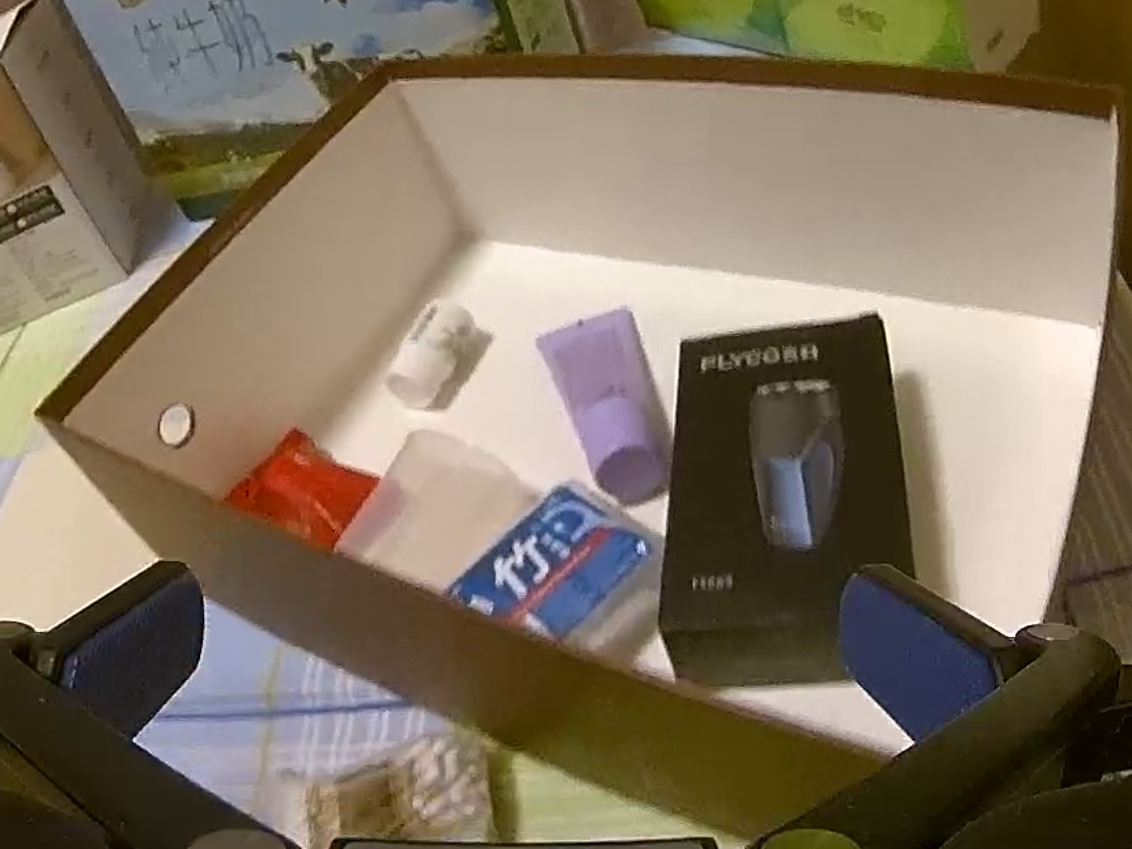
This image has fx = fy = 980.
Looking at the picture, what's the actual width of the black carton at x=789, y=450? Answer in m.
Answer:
0.077 metres.
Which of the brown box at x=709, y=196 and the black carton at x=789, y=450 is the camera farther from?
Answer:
The brown box.
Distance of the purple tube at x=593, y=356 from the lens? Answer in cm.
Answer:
42.5 centimetres.
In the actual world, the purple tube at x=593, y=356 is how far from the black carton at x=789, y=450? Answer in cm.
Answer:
12.7 centimetres.
